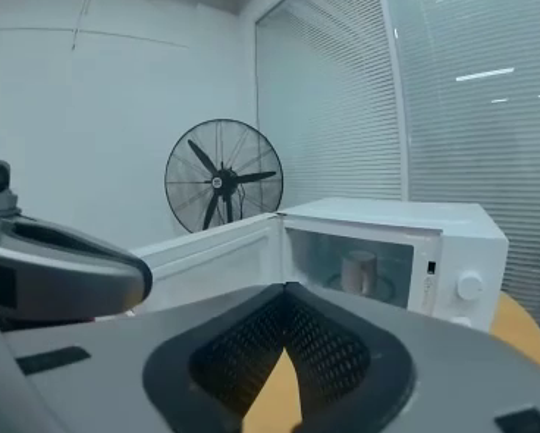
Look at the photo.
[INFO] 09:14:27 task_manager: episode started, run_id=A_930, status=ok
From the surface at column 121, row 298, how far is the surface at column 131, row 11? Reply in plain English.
Roughly 83.9 inches in a straight line.
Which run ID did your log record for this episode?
The run ID in the log is A_930.
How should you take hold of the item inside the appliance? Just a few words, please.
Grip its sides gently, keeping it upright.
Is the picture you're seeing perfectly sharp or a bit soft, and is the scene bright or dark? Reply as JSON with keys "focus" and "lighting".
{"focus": "a bit soft", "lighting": "bright"}
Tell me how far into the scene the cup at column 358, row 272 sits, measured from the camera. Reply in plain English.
I'd say 19.0 inches.
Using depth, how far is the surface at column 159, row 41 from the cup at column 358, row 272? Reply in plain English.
My estimate is 77.6 inches.
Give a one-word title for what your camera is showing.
Microwave
